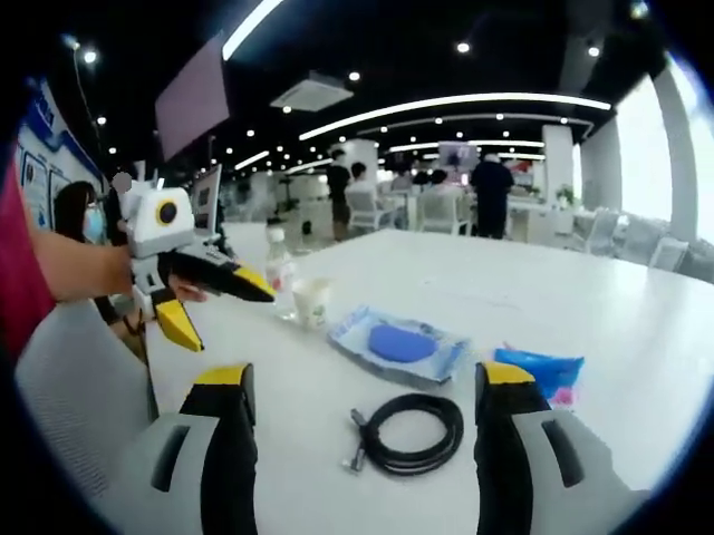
Operator: Range to the cup located at (310, 301), in centimeters? No need to be exact. Reply in plain English.
Robot: In camera coordinates, the cup located at (310, 301) has a depth of 38 centimetres.
Operator: In this photo, does the bottle located at (277, 272) lie less than 30 centimetres from the point the shot was taken from?
Robot: no
Operator: closer to camera: the point at (231, 352) or the point at (359, 65)? Reply in plain English.
Robot: In the depth comparison of the point at (231, 352) and the point at (359, 65), the closer one is the point at (231, 352).
Operator: The point at (406, 455) from the blue pouch located at (543, 371), distance, in centimeters? No need to be exact. Reply in plain English.
Robot: A straight line from the point at (406, 455) to the blue pouch located at (543, 371) would be 19 centimetres long.
Operator: Say the depth of the blue pouch located at (543, 371). (Unit: centimeters) No need to be exact. Reply in plain English.
Robot: The camera sees the blue pouch located at (543, 371) at a depth of 21 centimetres.
Operator: is the point at (306, 109) closer than 500 centimetres to the camera
Robot: yes
Operator: Where along the depth axis is the point at (171, 333), counting from the camera, in centimeters? No need to be exact. Reply in plain English.
Robot: The distance between the camera and the point at (171, 333) comes out to 13 centimetres.
